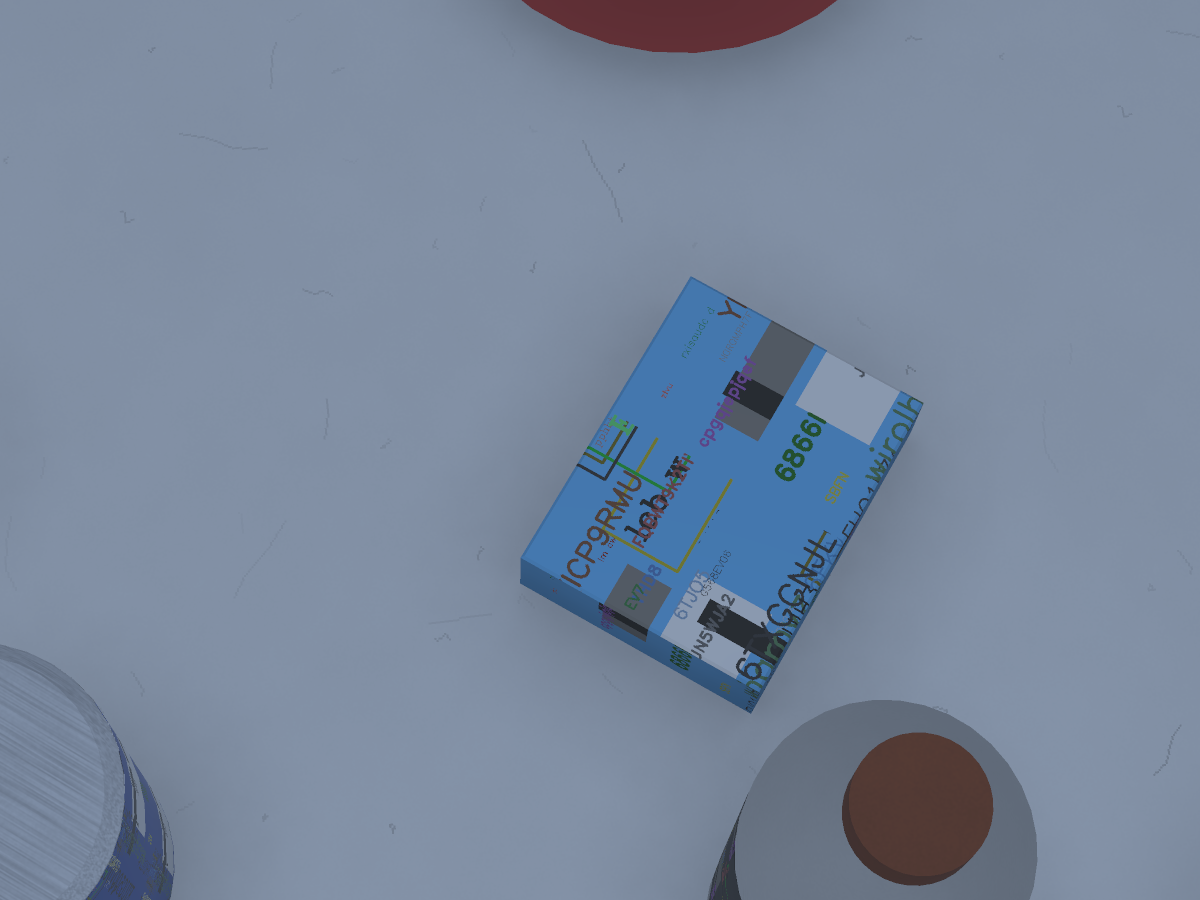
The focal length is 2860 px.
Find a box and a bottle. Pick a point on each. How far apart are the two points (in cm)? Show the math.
Box: pixel (719, 493), depth ≈ 76.2 cm
Bottle: pixel (881, 814), depth ≈ 59.0 cm
Difference across the image ≈ 6.9 cm
Depth difference = 76.2 − 59.0 = 17.2 cm
Total distance = √(difference across the image² + depth difference²) = √(6.9² + 17.2²) = 18.5 cm
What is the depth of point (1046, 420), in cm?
80.1
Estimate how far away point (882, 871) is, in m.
0.594
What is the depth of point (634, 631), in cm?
76.0
